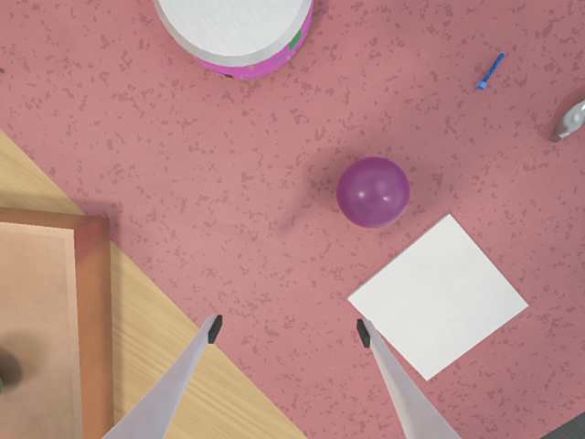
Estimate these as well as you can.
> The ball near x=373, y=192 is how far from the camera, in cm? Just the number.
16.2
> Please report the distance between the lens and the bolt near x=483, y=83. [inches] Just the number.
7.3
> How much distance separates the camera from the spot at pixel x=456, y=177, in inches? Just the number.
7.9
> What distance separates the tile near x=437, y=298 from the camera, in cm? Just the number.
21.6
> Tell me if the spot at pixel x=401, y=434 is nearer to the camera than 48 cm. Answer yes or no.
yes
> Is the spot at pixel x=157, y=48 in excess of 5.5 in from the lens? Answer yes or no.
yes
